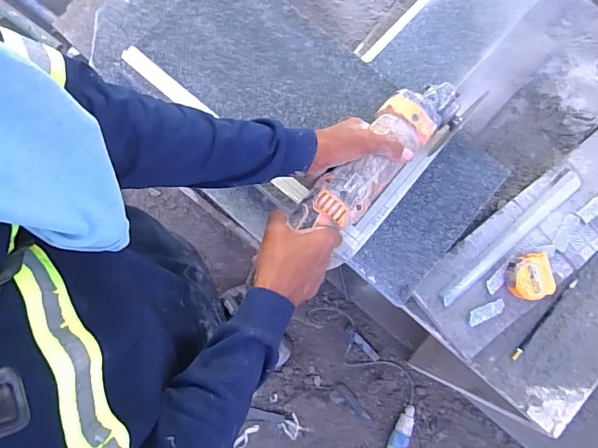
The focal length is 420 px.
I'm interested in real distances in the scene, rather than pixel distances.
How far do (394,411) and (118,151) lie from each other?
1.149 m

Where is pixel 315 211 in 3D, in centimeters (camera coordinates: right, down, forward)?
(1.9, -1.5, 49.0)

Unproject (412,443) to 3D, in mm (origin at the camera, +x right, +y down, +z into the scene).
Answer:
(333, 644, 1231)

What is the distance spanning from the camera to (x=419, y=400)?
1.247 metres

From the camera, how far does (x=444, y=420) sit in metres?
1.234

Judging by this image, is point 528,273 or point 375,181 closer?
point 375,181

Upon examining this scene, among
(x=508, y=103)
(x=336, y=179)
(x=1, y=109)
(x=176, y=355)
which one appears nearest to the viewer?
(x=1, y=109)

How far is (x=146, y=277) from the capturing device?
15.77 inches

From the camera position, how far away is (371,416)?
4.097ft

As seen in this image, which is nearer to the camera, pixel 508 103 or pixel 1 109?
pixel 1 109

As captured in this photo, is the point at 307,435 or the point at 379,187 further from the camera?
the point at 307,435

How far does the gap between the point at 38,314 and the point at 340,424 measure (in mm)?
1171

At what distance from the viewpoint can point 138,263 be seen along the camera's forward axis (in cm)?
39.8

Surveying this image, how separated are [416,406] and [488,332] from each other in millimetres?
785

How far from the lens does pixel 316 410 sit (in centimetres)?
126.3

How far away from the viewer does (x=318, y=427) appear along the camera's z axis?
1.249 meters

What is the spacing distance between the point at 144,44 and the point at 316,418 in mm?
1096

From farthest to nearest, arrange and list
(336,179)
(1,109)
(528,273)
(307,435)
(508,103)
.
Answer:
(307,435) > (508,103) > (528,273) > (336,179) > (1,109)

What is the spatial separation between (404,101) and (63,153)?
382 millimetres

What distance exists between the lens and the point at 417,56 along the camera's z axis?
638 millimetres

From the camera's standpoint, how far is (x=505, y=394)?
57.0 cm

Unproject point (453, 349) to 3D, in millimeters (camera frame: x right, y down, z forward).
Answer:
(217, 177, 588)

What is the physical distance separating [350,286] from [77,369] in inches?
43.10
